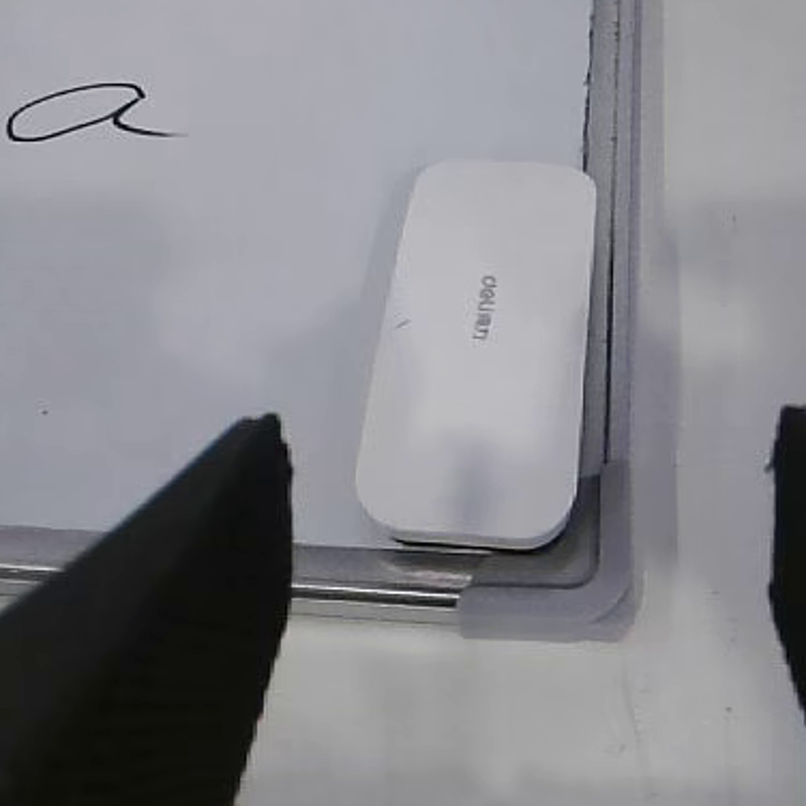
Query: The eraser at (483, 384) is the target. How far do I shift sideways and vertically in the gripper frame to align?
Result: 10 mm left / 86 mm down
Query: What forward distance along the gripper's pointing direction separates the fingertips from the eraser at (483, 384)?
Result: 162 mm
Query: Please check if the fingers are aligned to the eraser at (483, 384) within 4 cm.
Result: No
